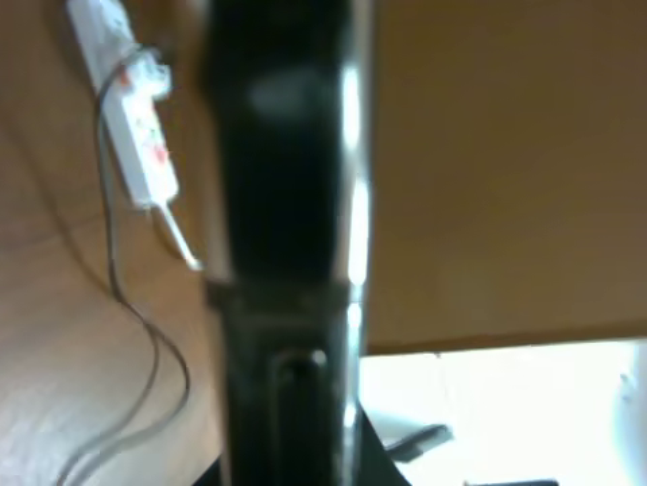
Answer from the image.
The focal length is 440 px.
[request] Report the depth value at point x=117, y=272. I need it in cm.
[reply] It's 40.1 cm away.
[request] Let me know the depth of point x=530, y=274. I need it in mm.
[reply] 775 mm.
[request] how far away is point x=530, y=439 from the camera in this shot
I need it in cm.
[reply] 256.8 cm.
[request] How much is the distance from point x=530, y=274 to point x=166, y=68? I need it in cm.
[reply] Just about 66.4 cm.
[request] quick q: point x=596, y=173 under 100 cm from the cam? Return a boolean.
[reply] True
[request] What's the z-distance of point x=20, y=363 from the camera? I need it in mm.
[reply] Close to 293 mm.
